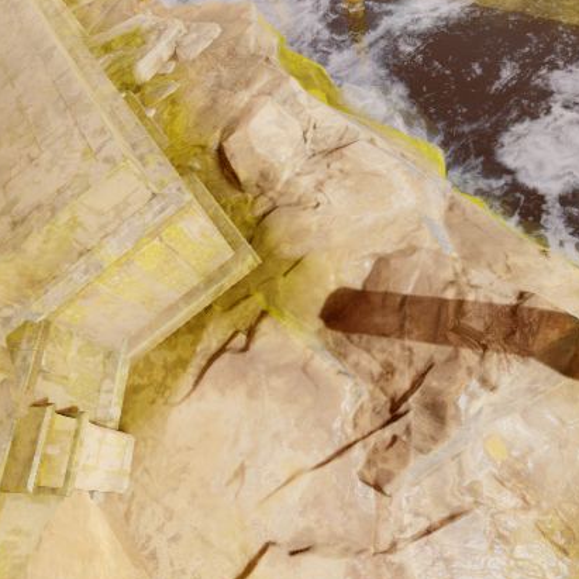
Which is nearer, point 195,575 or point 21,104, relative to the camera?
point 195,575

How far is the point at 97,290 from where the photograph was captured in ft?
11.9

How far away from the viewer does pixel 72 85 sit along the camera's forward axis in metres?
3.91

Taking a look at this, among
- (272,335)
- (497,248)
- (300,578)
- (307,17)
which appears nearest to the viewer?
(300,578)

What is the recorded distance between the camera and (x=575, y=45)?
6.31 m

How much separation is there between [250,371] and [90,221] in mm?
1761

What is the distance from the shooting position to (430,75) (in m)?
7.67

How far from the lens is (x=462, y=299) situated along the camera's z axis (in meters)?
3.71

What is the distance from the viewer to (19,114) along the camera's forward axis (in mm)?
4052

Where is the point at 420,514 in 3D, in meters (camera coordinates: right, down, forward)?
(0.95, 1.66, 3.33)

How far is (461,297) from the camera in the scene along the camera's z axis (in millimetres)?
3718

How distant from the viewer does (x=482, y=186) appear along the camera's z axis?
593cm

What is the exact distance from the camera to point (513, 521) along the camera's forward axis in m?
3.25

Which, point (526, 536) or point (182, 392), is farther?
point (182, 392)

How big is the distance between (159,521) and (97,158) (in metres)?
2.93

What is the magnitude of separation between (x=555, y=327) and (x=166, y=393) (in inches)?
125

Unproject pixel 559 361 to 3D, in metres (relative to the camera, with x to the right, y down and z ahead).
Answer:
(1.99, 0.54, 3.48)

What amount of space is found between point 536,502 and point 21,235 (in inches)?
165

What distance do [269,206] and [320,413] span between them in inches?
86.3

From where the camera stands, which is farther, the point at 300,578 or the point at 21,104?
the point at 21,104

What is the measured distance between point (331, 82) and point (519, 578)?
6.39m

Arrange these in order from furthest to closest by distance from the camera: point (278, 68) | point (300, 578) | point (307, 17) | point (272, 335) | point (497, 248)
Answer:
point (307, 17)
point (278, 68)
point (497, 248)
point (272, 335)
point (300, 578)

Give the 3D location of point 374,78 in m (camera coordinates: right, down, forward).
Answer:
(1.43, -3.65, 8.09)
